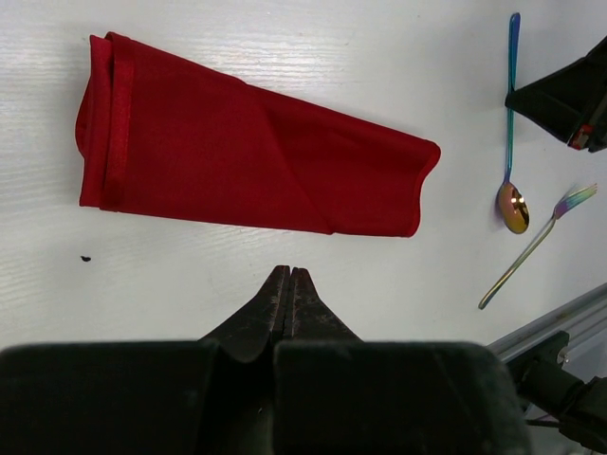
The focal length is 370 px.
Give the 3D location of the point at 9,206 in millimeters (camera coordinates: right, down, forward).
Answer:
(-150, -13, 186)

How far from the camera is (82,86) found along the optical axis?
0.187 meters

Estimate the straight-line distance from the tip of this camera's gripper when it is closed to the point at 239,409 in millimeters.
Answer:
96

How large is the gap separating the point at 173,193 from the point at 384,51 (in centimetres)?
18.4

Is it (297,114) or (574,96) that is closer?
(297,114)

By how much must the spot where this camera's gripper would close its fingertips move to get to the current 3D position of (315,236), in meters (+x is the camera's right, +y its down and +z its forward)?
(0.013, -0.013, 0.136)

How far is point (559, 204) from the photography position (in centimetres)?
45.3

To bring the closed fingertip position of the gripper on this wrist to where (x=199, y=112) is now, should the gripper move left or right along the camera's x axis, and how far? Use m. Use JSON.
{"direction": "left", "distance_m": 0.051}

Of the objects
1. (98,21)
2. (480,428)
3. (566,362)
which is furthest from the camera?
(566,362)

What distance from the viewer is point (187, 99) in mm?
191

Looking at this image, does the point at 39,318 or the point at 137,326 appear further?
the point at 137,326

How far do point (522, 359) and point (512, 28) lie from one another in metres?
0.422

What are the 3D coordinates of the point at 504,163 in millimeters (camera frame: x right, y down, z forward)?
(202, -71, 376)

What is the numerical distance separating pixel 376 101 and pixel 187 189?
0.158m

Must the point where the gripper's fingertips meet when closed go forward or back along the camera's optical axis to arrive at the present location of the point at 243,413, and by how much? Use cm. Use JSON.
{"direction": "back", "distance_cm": 9.4}

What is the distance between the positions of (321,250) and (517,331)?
362 mm

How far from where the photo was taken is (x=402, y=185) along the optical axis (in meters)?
0.290

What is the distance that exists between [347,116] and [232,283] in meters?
0.140

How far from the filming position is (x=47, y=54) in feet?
0.579

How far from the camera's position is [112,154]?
177 millimetres

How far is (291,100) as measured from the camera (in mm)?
227

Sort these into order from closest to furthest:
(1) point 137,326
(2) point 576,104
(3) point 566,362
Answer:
(1) point 137,326 < (2) point 576,104 < (3) point 566,362

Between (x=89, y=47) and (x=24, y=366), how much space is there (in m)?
0.202

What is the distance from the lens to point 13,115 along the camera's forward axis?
0.177 m

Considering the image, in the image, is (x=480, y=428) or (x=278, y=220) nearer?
(x=480, y=428)

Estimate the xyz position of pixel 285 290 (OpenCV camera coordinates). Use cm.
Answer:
(-0.6, 1.8, 11.3)

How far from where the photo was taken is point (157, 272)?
0.763 feet
